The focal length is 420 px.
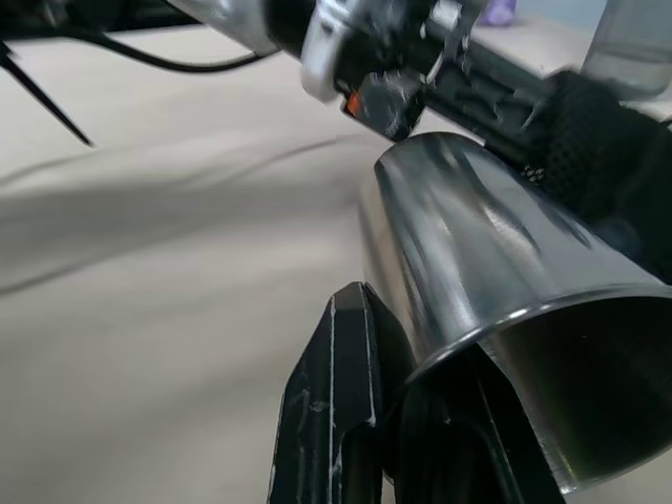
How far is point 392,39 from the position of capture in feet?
0.483

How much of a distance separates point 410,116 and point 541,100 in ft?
0.158

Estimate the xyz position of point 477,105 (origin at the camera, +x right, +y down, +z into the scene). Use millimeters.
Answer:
(54, -55, 153)

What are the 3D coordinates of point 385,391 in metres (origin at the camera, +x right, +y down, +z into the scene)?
(0.009, 0.022, 0.065)

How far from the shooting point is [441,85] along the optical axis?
152 millimetres

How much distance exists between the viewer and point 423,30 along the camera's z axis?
0.146 m

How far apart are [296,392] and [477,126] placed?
130mm

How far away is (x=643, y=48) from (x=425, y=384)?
500 mm

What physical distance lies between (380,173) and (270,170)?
0.555ft

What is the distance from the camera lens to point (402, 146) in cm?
11.8

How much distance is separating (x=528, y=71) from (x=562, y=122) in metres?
0.023

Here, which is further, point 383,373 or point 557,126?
point 557,126

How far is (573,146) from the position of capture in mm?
145

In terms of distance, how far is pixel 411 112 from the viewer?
15.3 cm

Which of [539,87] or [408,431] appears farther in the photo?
[539,87]

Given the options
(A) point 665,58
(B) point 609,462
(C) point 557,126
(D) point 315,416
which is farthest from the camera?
(A) point 665,58

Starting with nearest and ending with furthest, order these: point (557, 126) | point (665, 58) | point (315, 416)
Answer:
point (315, 416) → point (557, 126) → point (665, 58)

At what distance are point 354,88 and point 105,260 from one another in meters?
0.147

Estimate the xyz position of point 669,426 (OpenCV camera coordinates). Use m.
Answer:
(0.062, 0.032, 0.075)

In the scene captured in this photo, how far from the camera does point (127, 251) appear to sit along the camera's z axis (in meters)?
0.211

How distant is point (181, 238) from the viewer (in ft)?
0.718

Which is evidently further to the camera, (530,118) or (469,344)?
(530,118)

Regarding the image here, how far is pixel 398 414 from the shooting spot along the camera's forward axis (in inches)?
2.51
